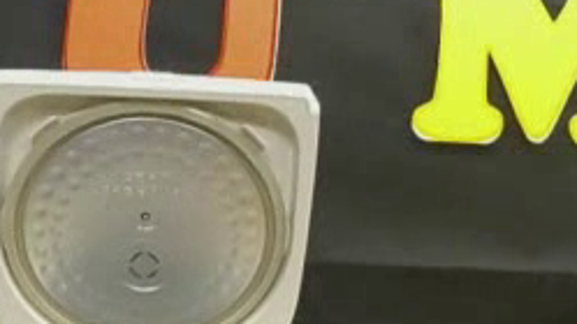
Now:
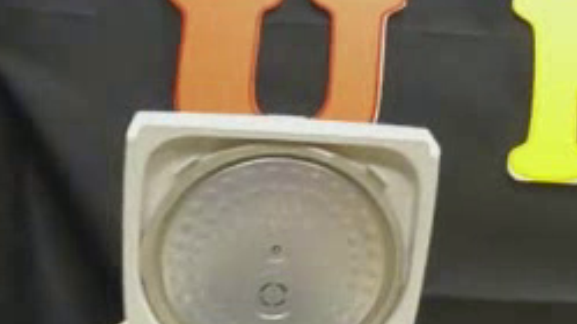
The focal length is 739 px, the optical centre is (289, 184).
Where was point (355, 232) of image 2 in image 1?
[230, 197]
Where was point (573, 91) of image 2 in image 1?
[482, 47]
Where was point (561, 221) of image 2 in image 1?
[469, 183]
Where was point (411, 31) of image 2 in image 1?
out of view
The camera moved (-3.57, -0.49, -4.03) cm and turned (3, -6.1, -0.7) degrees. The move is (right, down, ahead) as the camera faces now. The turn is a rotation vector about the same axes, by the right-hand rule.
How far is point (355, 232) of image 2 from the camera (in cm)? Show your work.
Same point in image 1: (230, 197)
Lens distortion: too large to triangulate
Estimated depth ≈ 53.9 cm
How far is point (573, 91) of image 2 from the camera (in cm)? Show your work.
Same point in image 1: (482, 47)
Lens distortion: too large to triangulate
Estimated depth ≈ 88.2 cm
